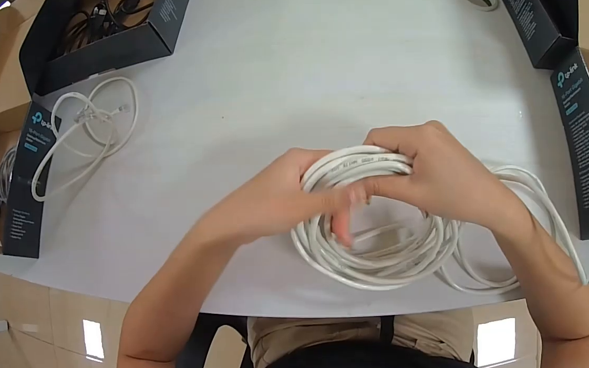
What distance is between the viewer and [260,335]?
0.50 m

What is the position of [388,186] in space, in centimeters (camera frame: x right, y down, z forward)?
(6.9, 0.2, 22.9)

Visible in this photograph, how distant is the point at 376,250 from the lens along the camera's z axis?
307 mm

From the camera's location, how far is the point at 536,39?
1.009 ft

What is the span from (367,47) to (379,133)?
19.3 centimetres

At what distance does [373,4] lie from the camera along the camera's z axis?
0.39 metres

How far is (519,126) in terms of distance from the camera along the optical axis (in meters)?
0.32

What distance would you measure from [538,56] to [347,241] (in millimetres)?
359

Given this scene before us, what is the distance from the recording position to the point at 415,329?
450 millimetres

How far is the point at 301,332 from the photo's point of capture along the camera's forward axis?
456mm

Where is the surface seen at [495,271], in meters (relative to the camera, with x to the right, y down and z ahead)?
(0.211, 0.094, 0.285)

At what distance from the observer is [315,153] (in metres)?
0.25

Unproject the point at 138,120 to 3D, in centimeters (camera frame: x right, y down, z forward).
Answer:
(-21.2, -8.4, 39.0)

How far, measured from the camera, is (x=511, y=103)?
0.33 metres

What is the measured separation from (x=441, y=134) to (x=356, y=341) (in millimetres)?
339
